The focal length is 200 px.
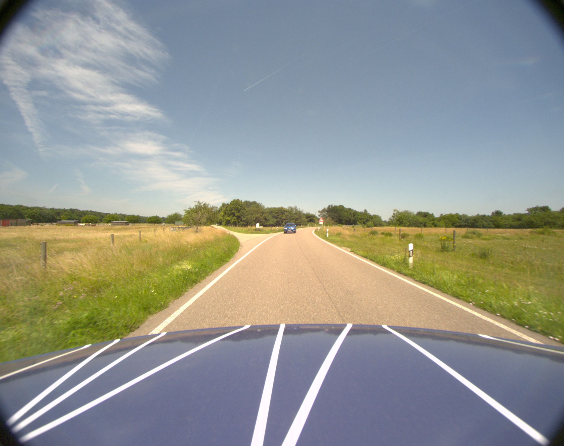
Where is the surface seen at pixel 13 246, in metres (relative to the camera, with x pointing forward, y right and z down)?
(14.43, -19.67, 1.54)

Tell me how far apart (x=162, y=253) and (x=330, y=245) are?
1103 cm

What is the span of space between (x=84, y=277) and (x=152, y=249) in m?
4.82

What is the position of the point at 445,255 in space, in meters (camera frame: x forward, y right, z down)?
(12.49, 10.22, 1.88)

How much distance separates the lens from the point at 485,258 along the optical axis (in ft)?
35.1

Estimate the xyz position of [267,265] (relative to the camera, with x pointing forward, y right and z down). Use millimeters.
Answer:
(7866, -628, 1609)

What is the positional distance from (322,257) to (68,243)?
759 inches

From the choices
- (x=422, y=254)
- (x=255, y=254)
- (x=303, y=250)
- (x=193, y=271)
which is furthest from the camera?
(x=422, y=254)

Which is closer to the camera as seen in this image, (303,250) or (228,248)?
(228,248)

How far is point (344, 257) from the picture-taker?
9.78 m

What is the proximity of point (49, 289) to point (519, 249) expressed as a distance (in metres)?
27.2

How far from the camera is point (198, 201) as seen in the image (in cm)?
4620

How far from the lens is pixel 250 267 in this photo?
7605 mm

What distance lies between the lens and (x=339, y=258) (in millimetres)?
9422

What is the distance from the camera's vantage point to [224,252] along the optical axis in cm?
928

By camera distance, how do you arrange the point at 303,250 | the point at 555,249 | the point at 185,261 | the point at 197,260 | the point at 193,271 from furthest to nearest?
the point at 555,249 > the point at 303,250 > the point at 185,261 > the point at 197,260 > the point at 193,271

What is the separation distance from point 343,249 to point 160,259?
37.1ft

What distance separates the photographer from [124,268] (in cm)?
660

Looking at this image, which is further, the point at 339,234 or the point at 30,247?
the point at 339,234

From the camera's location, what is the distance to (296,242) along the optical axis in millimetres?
16373

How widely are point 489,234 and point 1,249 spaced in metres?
57.0

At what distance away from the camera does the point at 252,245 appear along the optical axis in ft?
50.7

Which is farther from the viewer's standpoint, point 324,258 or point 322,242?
point 322,242
